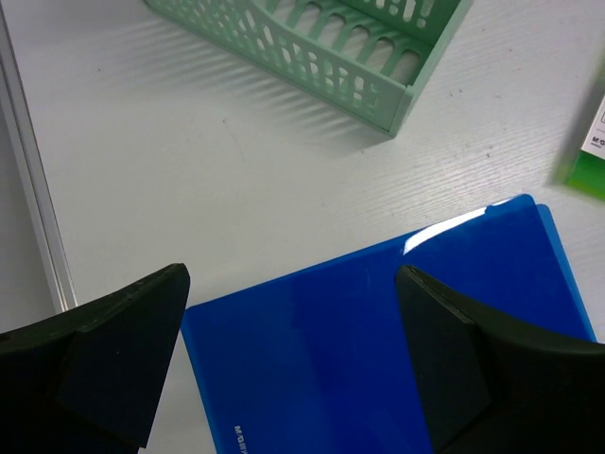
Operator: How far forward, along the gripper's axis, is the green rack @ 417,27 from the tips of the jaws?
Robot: 22.6 cm
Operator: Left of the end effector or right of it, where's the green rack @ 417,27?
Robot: Right
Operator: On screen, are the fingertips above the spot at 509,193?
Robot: No
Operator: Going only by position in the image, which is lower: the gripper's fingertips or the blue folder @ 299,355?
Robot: The blue folder @ 299,355
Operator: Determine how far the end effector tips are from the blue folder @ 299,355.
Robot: 17.9 cm
